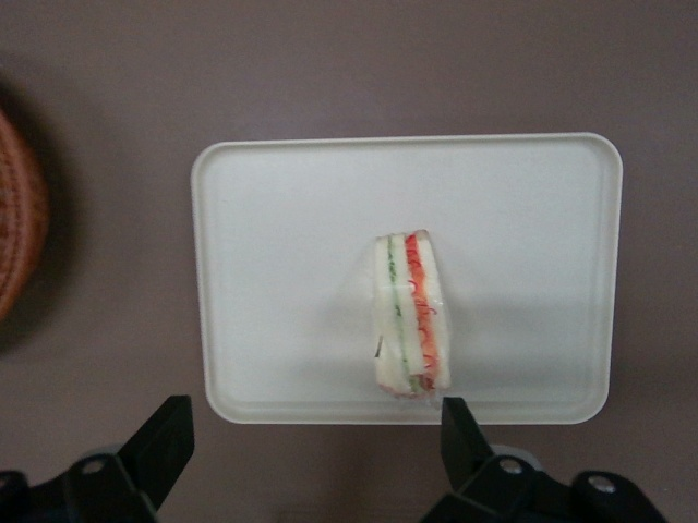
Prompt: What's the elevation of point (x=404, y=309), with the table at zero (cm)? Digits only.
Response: 4.6

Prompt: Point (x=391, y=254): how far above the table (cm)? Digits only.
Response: 1.9

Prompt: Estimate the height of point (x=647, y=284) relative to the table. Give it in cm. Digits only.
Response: 0.0

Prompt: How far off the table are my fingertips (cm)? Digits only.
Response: 22.8

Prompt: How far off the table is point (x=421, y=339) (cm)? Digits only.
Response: 5.1

